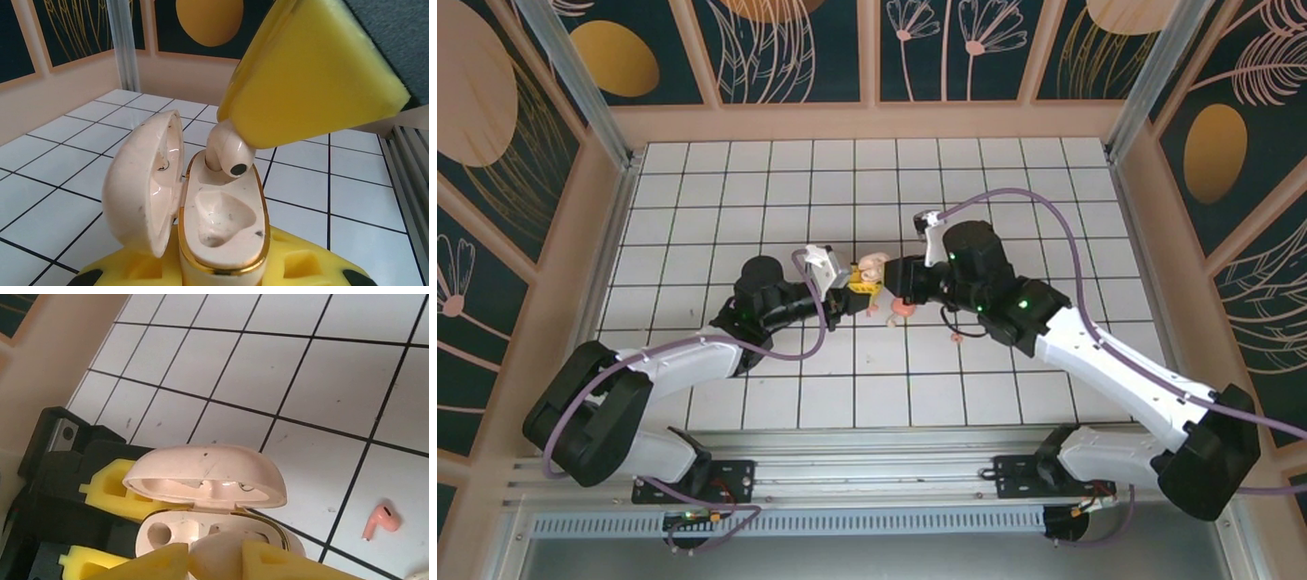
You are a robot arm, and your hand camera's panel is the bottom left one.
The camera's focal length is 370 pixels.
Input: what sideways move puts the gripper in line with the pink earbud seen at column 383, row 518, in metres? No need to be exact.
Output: About 0.13 metres right, I think.
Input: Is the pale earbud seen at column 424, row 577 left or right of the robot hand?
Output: My answer: right.
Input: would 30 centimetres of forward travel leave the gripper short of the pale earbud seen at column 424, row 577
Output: No
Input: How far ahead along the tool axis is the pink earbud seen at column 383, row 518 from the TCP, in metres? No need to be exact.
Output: That'd be 0.15 metres.
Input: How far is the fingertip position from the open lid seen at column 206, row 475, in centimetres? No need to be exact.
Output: It's 2 centimetres.
